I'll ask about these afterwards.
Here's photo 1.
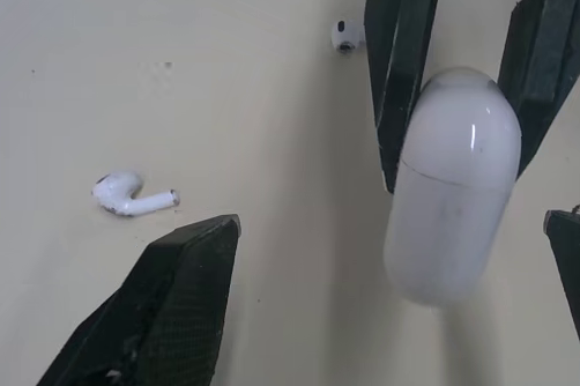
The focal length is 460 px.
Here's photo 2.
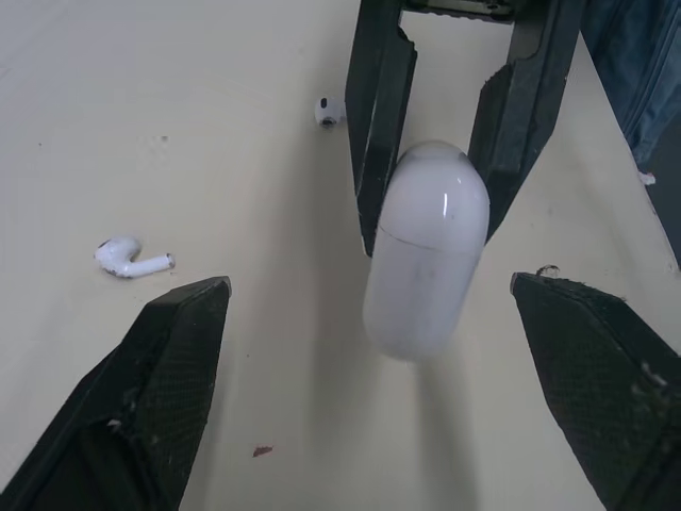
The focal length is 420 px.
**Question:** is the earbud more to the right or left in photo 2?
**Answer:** Left

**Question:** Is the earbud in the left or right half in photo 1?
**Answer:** Left

